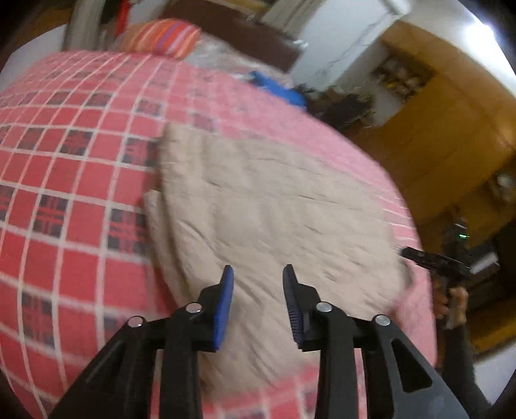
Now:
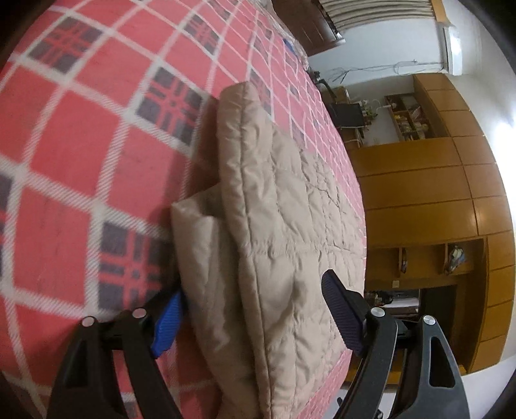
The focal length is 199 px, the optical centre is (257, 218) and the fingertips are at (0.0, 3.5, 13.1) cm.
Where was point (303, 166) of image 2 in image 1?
[237, 150]
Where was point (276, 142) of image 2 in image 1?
[205, 145]
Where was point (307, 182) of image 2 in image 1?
[242, 158]
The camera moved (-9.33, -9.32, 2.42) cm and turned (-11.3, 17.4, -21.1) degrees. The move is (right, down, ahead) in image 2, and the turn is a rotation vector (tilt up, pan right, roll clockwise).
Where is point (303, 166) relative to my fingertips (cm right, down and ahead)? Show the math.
Match in image 1: (237, 150)
Lens distortion: small
Corrected for the turn = (237, 150) rotated by (11.3, -17.4, 21.1) degrees = (207, 81)
Shift in x = 207 - 303 = -96 px
Pixels from centre = 207 - 257 = -50 px
Depth = (focal length * move right - pixels from centre * move ahead) / shift = (199 * (-9.33) - (-50) * 2.42) / (-96) = (-1856.67 - (-121)) / (-96) = -1735.67 / (-96) = 18.1 cm
Right of the camera ~ 4.3 cm
Down from the camera ~ -4.9 cm
From the fingertips = (right, down, depth) - fingertips = (4.3, -4.9, 18.1) - (0.0, 3.5, 13.1) = (4.3, -8.4, 5.0) cm
If I closed now, would that point be between the fingertips? no
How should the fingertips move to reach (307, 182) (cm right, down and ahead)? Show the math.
Match in image 1: (242, 158)
Lens distortion: small
Corrected for the turn = (242, 158) rotated by (11.3, -17.4, 21.1) degrees = (210, 94)
Shift in x = 210 - 307 = -97 px
Pixels from centre = 210 - 257 = -47 px
Depth = (focal length * move right - pixels from centre * move ahead) / shift = (199 * (-9.33) - (-47) * 2.42) / (-97) = (-1856.67 - (-113.74)) / (-97) = -1742.93 / (-97) = 18.0 cm
Right of the camera ~ 4.6 cm
Down from the camera ~ -3.4 cm
From the fingertips = (right, down, depth) - fingertips = (4.6, -3.4, 18.0) - (0.0, 3.5, 13.1) = (4.6, -6.9, 4.9) cm
If I closed now, would that point be between the fingertips? no
